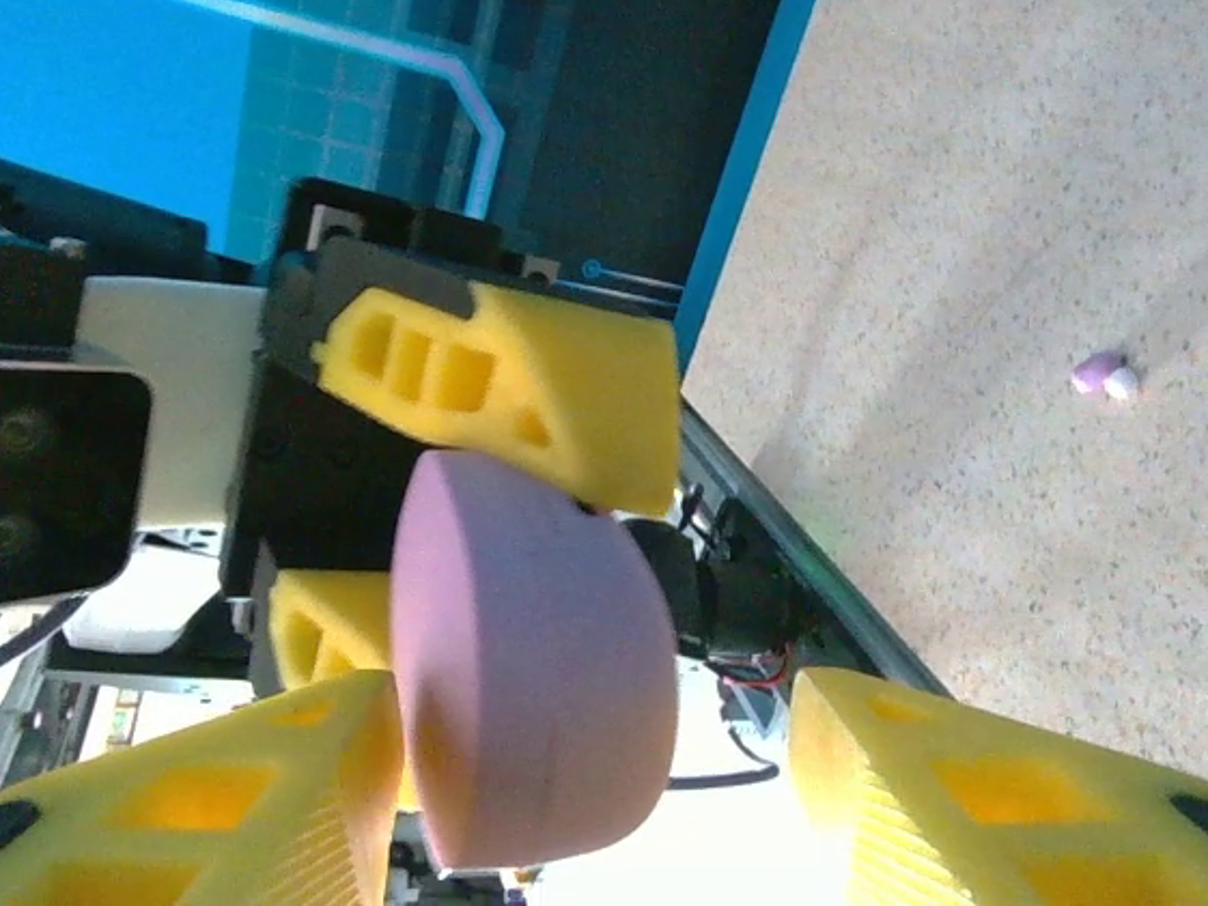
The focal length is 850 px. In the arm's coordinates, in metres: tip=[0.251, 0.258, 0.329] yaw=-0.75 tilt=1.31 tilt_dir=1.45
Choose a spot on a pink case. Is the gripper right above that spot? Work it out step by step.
Pink case: pixel (532, 638)
Where the gripper would land: (594, 711)
Gap right in the image ≈ 0.005 m, ignoring height (the point only appears left of the landing spot because of the viewpoint)
Gap up in the image ≈ 0.006 m
Image right, in the arm's axes = (cos(yaw), sin(yaw)) = (cos(-0.75), sin(-0.75)) = (0.732, -0.682)
Image up, in the arm's axes = (-sin(yaw), cos(yaw)) = (0.682, 0.732)
Move = gap right · image right + gap up · image up = 0.005 · (0.732, -0.682) + 0.006 · (0.682, 0.732) = (0.008, 0.001) m
Target = tip + move = (0.251, 0.258) + (0.008, 0.001) = (0.259, 0.259) m
Length of the move = √(0.008² + 0.001²) = 0.008 m
Lined up (within 0.02 m)? 0.008 < 0.02, so yes
